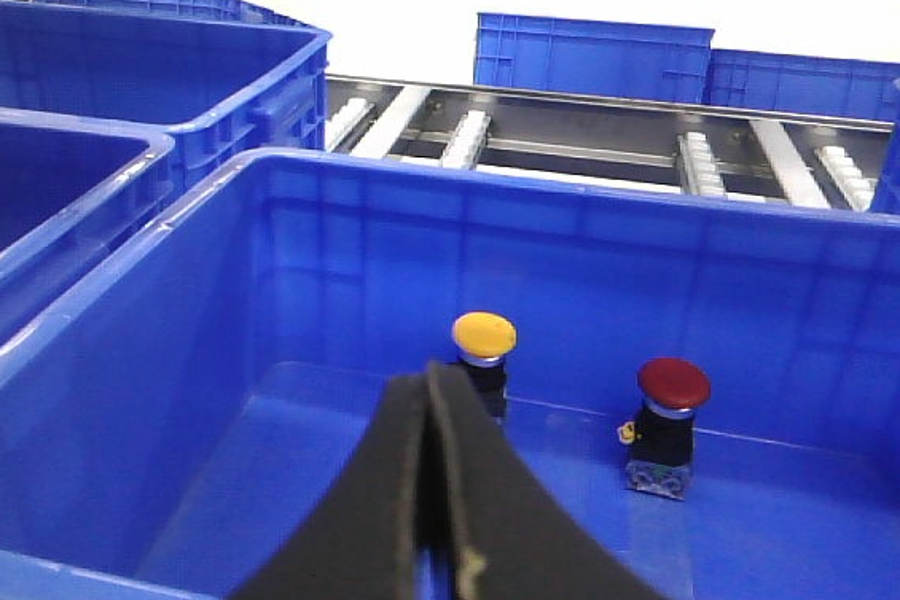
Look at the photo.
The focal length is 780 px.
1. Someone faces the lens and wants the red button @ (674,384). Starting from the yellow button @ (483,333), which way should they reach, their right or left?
left
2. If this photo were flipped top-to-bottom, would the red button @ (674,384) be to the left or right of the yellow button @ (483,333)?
right
